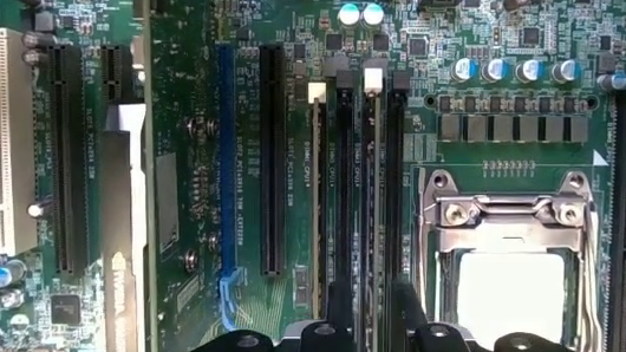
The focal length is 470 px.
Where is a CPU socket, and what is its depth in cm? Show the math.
Position in the image: (509, 255)
Opposite edges: (417, 263), (597, 265)
Size in pixels = √((597 - 417)² + (265 - 263)²) = 180 px
Actual size ≈ 7.3 cm
Distance from the camera = focal length × actual size / size in pixels = 470 × 7.3 / 180 = 19.1 cm
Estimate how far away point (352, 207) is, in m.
0.19
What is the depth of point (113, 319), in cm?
12.0
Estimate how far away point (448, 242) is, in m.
0.18
